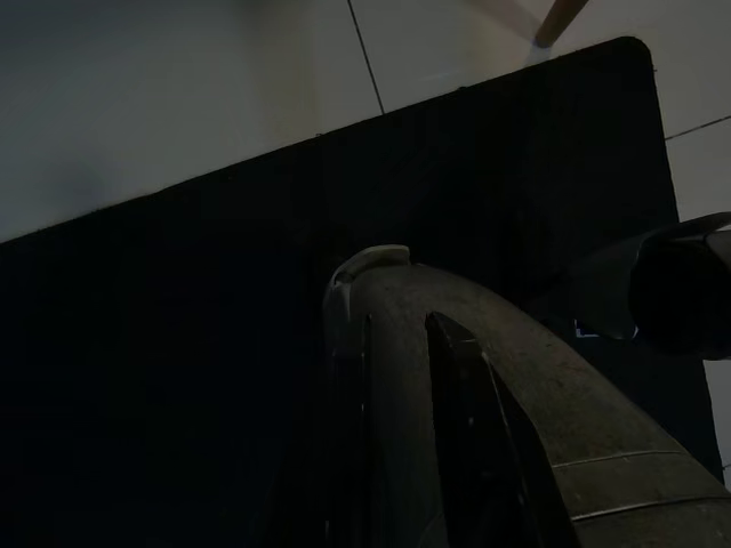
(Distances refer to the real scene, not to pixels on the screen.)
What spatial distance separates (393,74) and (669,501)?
1.706ft

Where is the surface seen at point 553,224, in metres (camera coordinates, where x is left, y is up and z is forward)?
(-0.230, 0.061, 0.581)

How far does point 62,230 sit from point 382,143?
35.8cm

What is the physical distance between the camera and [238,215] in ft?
1.70

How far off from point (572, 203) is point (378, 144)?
0.26 meters

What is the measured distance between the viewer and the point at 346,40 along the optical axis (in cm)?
52.2

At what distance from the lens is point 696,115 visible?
1.963ft

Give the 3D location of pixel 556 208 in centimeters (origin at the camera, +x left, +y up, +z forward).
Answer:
(-23.4, 8.1, 58.0)

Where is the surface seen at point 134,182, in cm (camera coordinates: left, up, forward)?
(25.1, 9.8, 49.8)

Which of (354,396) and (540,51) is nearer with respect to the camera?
(354,396)

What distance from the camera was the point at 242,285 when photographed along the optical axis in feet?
1.72

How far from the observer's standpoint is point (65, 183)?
0.49 m

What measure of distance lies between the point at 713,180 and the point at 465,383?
2.315 ft

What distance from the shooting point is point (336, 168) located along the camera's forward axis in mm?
532

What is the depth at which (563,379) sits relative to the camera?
12.4 centimetres

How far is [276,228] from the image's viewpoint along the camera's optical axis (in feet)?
1.73

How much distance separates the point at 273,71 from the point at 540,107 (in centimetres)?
31.9

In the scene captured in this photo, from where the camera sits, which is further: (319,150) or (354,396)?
(319,150)

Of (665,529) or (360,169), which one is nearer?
(665,529)

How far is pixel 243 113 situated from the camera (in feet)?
1.67
